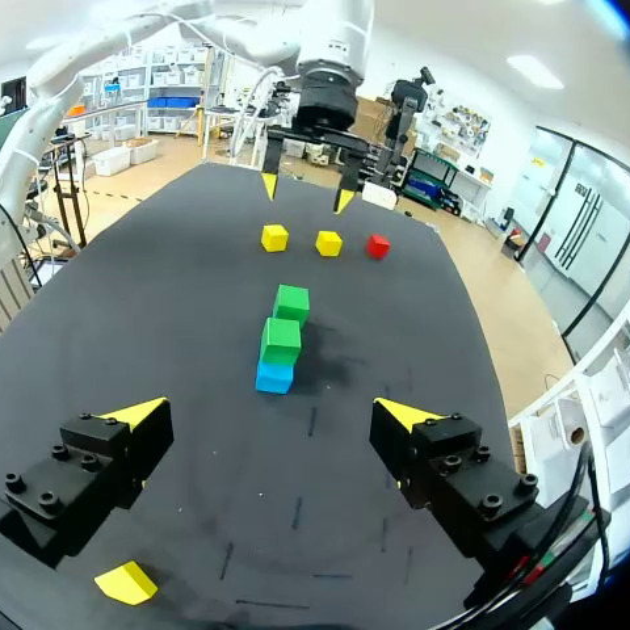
Operator: If the blue cube at [274, 379] tows the red cube at [376, 246] behind it, which way is the pair heading in the image, left or right?
Robot: Left
Operator: Suppose a caption reads 'the blue cube at [274, 379] appears on the right side of the red cube at [376, 246]'. Is the caption correct?
Robot: No
Operator: With focus locked on the red cube at [376, 246], does the blue cube at [274, 379] sit behind the focus or in front of the focus?
Robot: In front of the focus
